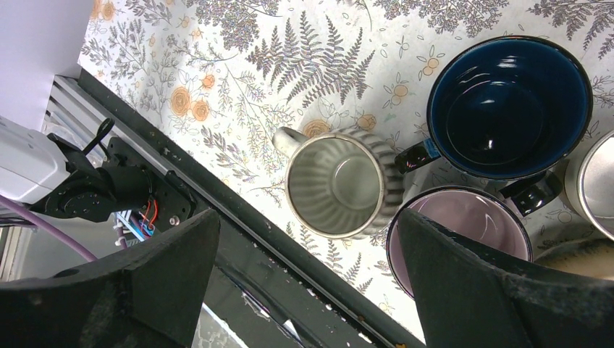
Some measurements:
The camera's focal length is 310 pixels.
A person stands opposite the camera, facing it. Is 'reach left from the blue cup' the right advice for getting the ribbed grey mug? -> no
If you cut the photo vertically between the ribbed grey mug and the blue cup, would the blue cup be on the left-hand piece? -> no
